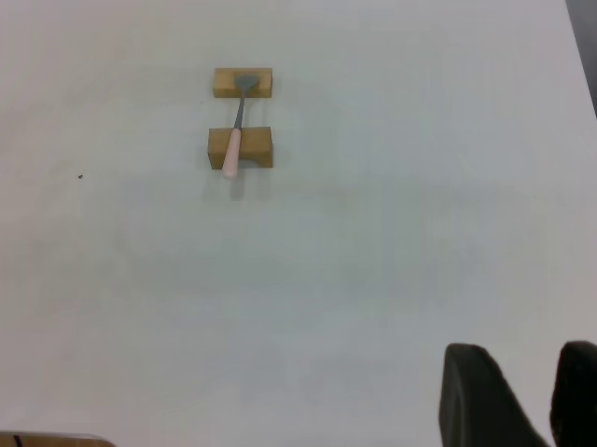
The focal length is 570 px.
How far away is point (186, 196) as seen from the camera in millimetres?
541

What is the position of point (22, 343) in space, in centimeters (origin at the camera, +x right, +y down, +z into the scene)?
(-22.3, 9.5, 47.2)

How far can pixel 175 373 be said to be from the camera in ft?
1.511

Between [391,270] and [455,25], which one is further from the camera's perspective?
[455,25]

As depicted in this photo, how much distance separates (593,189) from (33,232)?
52.5 cm

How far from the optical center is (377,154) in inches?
22.23

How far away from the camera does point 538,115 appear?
1.930 feet

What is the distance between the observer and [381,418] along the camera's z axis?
0.445m

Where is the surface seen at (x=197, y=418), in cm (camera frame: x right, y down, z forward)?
(-7.5, 14.9, 44.4)

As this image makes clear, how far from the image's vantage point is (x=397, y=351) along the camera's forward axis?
470mm

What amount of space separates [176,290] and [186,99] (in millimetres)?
216

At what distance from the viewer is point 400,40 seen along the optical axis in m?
0.638

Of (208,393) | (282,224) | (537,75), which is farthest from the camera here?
(537,75)

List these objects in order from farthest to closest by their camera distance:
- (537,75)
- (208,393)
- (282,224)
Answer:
(537,75)
(282,224)
(208,393)

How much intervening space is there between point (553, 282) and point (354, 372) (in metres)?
0.194

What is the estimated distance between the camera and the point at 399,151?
1.857 ft

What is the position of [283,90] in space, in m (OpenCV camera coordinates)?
(-0.011, -0.146, 0.603)

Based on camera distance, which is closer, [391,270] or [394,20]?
[391,270]

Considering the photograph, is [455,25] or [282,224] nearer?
[282,224]

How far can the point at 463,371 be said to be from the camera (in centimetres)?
10.8

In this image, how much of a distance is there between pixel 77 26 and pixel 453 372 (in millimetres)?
653

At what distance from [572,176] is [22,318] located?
518 mm

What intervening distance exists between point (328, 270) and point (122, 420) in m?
0.207
